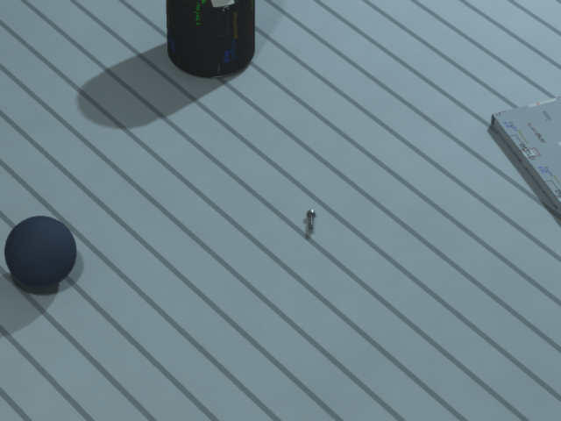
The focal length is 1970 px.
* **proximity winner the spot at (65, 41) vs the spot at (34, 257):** the spot at (34, 257)
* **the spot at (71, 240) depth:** 154 cm
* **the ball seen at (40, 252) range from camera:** 152 cm
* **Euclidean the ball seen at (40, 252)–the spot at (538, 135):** 45 cm
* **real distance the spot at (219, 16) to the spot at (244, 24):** 3 cm
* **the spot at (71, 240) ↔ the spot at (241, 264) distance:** 14 cm
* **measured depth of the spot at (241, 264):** 159 cm
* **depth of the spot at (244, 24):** 174 cm
